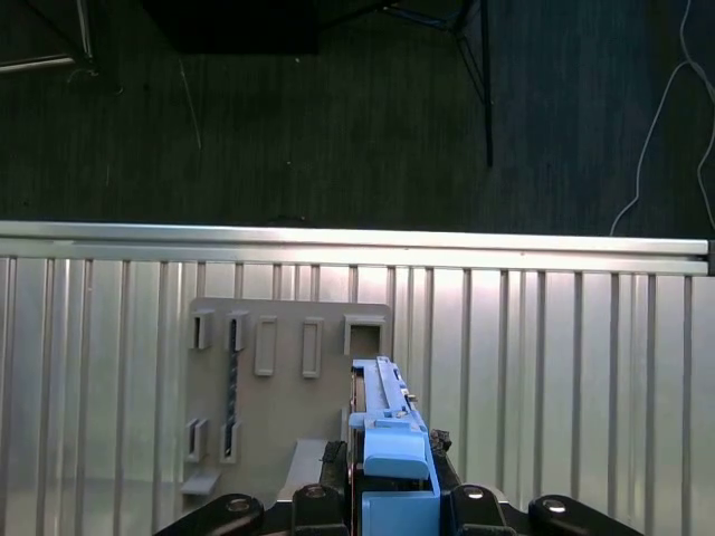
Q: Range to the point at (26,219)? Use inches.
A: 49.4 inches
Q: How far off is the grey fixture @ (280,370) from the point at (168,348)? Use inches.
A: 4.8 inches
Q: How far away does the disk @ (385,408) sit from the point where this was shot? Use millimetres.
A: 159 millimetres
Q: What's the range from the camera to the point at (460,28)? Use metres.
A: 1.202 metres
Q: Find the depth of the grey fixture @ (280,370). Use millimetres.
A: 445 millimetres
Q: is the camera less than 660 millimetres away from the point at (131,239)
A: Yes
